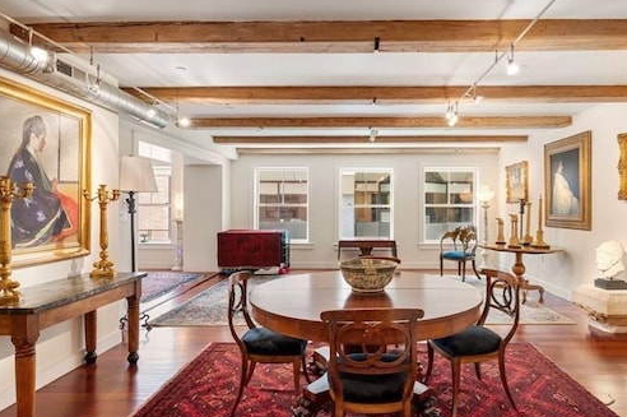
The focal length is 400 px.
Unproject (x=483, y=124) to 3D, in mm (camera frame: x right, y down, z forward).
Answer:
(2335, -1152, 5419)

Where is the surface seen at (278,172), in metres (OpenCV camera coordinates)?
(-0.72, -0.75, 8.50)

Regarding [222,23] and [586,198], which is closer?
[222,23]

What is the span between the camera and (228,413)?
2.57 meters

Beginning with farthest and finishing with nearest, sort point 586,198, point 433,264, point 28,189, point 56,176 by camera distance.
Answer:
point 433,264, point 586,198, point 56,176, point 28,189

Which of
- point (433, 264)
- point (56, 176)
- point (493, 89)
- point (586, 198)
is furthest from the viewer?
point (433, 264)

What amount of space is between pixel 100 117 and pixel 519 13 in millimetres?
3491

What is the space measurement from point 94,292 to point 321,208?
568 centimetres

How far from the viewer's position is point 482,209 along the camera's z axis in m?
8.08

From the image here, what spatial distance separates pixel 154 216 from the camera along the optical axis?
885 cm

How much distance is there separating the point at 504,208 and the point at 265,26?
6.61 metres

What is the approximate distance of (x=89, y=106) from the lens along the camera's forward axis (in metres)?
3.59

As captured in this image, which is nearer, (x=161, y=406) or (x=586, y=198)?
(x=161, y=406)

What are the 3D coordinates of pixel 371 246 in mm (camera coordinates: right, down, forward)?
(1088, 710, 7477)

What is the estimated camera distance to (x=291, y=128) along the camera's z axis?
225 inches

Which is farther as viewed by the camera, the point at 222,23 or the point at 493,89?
the point at 493,89

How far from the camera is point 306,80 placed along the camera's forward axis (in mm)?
4037

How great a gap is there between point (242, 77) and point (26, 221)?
2.15 m

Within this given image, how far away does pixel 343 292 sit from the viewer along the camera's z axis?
2.67 m

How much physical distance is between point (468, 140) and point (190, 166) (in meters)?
5.11

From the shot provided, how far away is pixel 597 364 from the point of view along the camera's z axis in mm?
3225

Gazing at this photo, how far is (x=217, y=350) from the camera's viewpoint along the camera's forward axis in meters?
3.67

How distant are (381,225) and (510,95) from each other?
459cm
